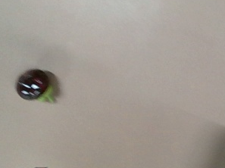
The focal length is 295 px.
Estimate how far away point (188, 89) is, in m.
0.53
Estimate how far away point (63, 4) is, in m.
0.56
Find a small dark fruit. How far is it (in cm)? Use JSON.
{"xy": [32, 85], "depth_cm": 53.0}
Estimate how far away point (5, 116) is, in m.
0.60
